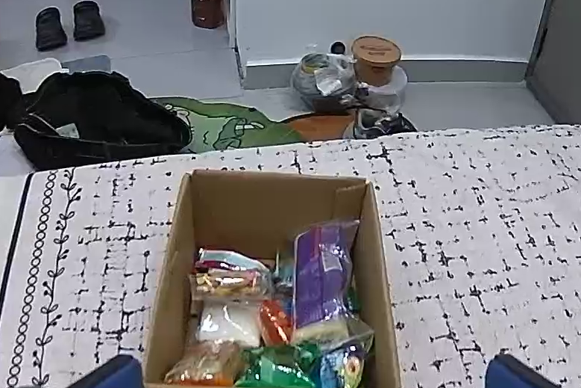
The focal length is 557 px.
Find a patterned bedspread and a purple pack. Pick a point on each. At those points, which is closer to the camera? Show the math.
Patterned bedspread: pixel (545, 253), depth ≈ 52.9 cm
Purple pack: pixel (321, 279), depth ≈ 42.6 cm
Comparison: 42.6 < 52.9
Closer: purple pack
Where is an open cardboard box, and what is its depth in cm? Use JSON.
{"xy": [274, 203], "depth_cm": 47.5}
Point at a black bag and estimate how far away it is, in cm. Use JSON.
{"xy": [98, 117], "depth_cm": 114.0}
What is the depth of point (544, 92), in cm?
164.6
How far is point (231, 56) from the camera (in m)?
1.71
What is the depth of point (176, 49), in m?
1.73
